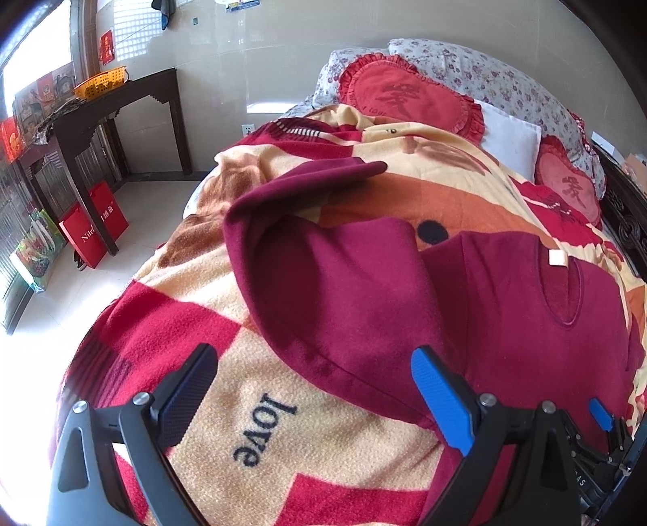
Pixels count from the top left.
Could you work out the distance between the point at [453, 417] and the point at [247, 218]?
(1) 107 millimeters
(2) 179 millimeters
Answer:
2
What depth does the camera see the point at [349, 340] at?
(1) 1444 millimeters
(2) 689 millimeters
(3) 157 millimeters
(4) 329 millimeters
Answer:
3
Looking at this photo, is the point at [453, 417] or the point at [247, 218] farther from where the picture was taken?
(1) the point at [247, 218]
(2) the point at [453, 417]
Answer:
1
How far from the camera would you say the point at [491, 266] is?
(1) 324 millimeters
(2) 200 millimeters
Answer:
2
